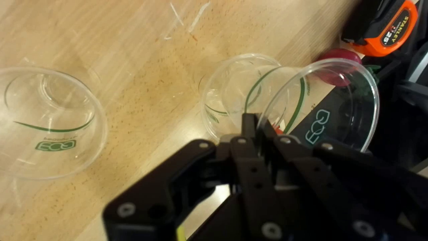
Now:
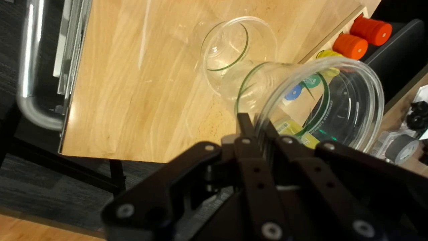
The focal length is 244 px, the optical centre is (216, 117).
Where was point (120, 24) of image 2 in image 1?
out of view
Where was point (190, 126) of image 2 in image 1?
[20, 191]
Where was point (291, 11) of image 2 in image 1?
[191, 94]
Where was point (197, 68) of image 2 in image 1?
[45, 119]
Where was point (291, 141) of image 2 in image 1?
on the gripper
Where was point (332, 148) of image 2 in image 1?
on the gripper
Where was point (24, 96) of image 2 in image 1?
out of view
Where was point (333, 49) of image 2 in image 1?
hidden
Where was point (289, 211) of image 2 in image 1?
on the gripper
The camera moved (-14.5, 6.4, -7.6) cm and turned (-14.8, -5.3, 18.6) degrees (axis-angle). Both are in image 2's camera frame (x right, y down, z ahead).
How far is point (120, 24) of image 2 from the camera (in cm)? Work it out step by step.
In image 1: out of view, so can't triangulate
Depth by eye ~ 30.6 cm
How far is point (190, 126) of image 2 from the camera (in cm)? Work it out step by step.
In image 1: (20, 191)
Lens distortion: small
Without the rotation = (20, 191) rotated by (14.8, 5.3, -18.6) degrees = (85, 172)
Shift in x = 85 - 190 = -105 px
Pixels from centre = 85 - 216 = -131 px
Depth = (focal length * move right - pixels from centre * move ahead) / shift = (244 * (-14.5) - (-131) * (-7.6)) / (-105) = (-3538 - 995.6) / (-105) = -4533.6 / (-105) = 43.2 cm
